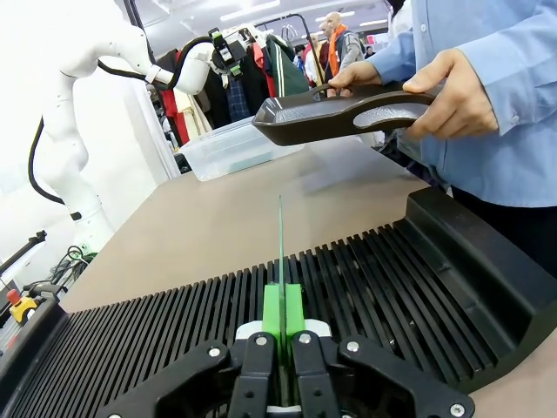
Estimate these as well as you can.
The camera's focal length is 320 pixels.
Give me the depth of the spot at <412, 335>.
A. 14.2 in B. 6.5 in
B
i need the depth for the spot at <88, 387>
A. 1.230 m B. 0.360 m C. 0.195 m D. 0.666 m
C
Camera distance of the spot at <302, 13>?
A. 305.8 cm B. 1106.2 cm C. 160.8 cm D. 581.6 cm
D
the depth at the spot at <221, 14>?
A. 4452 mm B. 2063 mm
A
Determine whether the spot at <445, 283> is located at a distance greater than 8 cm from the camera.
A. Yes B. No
A
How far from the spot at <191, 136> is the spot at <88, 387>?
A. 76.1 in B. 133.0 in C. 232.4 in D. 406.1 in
A
